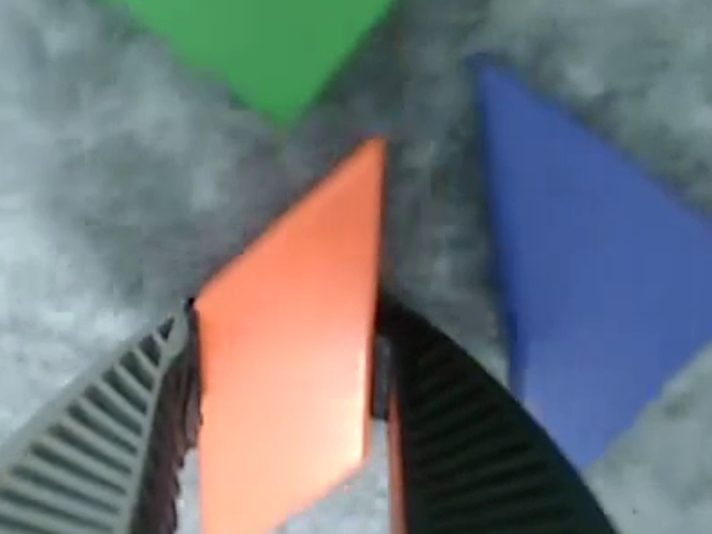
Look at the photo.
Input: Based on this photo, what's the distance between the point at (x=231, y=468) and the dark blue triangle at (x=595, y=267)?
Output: That's roughly 6.1 centimetres.
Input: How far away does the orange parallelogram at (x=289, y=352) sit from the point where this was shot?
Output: It's 11.5 centimetres away.
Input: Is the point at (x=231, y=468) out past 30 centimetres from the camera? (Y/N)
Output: N
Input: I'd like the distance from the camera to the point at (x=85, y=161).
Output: About 10.6 centimetres from the camera.
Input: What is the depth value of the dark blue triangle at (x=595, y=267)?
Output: Around 10.8 centimetres.
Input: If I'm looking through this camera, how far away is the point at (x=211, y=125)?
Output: Somewhere near 10.5 centimetres.
